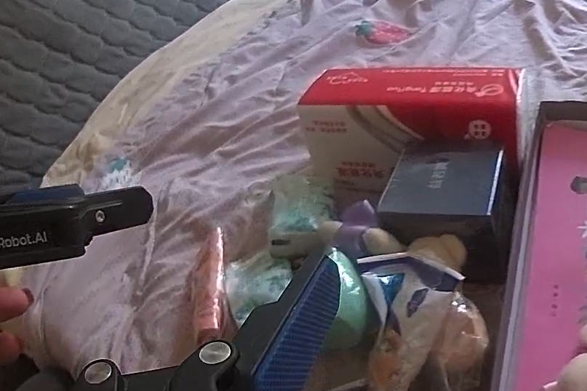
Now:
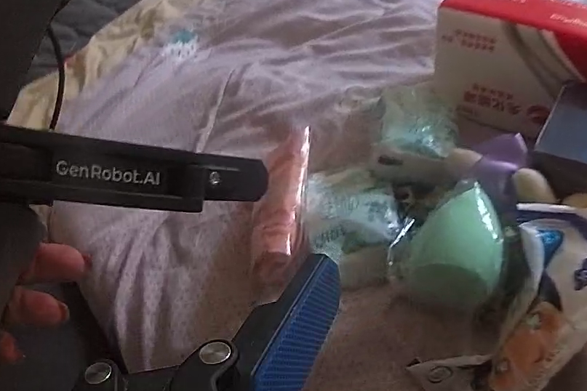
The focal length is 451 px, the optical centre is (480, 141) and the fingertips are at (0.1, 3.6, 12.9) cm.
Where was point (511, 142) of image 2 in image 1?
[362, 207]
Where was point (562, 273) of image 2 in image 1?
[401, 306]
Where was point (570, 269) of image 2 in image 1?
[405, 302]
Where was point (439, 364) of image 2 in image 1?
[337, 390]
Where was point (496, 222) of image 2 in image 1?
[354, 275]
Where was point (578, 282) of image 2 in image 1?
[409, 310]
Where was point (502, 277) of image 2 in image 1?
[367, 317]
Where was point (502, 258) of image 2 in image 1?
[361, 302]
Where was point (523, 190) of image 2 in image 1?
[371, 246]
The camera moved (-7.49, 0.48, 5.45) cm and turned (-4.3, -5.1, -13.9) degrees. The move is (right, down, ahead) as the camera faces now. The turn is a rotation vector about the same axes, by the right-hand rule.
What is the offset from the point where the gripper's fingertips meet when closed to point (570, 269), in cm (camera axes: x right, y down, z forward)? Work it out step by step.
In image 1: (405, 302)
Lens distortion: too large to triangulate
Depth by eye ≈ 18.2 cm
Right of the camera ≈ 3.8 cm
Down from the camera ≈ 5.4 cm
Offset = (right, down, depth) − fingertips = (3.8, 5.4, 18.2) − (0.1, 3.6, 12.9) = (3.7, 1.8, 5.3) cm
Between the fingers? no
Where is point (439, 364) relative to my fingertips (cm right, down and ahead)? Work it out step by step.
In image 1: (337, 390)
Lens distortion: too large to triangulate
Depth by eye ≈ 18.8 cm
Right of the camera ≈ -1.9 cm
Down from the camera ≈ 10.2 cm
Offset = (right, down, depth) − fingertips = (-1.9, 10.2, 18.8) − (0.1, 3.6, 12.9) = (-2.0, 6.6, 5.9) cm
Between the fingers? no
